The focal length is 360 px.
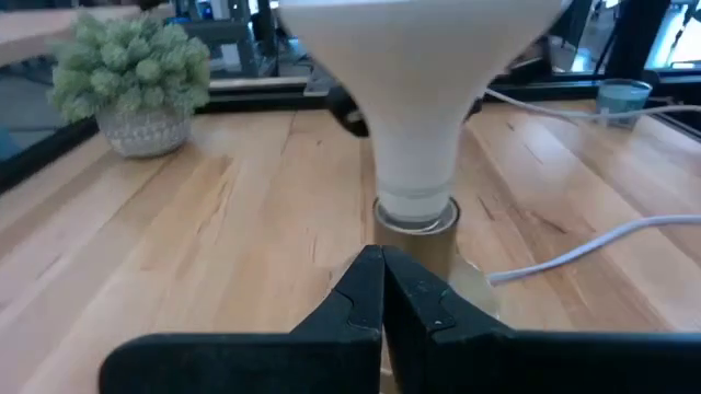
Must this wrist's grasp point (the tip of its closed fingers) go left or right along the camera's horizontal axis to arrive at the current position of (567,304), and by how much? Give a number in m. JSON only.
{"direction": "right", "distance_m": 0.119}

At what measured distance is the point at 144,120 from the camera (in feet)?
1.213

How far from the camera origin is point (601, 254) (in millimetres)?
245

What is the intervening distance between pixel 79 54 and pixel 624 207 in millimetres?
511

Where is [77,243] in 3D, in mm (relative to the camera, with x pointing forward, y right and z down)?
(283, -223, 35)

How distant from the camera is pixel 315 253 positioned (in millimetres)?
261

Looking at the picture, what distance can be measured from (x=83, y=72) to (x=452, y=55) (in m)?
0.381

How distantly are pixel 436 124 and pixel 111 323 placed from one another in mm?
225

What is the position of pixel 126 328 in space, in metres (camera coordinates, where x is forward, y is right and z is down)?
(0.212, -0.137, 0.078)

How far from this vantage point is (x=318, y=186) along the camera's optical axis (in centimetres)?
33.8

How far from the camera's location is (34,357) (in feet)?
0.653

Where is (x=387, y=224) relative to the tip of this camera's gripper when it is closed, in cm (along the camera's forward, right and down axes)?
(4.9, 0.5, -0.8)

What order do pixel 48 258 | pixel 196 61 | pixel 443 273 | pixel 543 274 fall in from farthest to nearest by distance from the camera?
pixel 196 61 → pixel 48 258 → pixel 543 274 → pixel 443 273

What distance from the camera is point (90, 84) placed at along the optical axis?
1.101 feet

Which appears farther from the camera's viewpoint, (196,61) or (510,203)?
(196,61)

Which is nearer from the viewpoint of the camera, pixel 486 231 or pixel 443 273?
pixel 443 273

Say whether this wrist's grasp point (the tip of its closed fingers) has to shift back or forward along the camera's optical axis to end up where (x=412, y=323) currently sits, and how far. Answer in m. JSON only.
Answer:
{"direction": "back", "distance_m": 0.039}

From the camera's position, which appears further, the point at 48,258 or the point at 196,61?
the point at 196,61

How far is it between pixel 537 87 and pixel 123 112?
1.698 feet

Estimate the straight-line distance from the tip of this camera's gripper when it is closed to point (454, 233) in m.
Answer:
0.064

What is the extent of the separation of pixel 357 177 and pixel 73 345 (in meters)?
0.245

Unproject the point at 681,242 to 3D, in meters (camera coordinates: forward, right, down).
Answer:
(0.252, 0.236, 0.030)

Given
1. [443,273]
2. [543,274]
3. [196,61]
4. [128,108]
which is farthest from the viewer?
[196,61]

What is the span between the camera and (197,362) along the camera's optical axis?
35 mm

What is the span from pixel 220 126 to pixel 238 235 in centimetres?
25.2

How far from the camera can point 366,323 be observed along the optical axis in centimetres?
6.0

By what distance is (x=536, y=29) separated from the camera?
0.102m
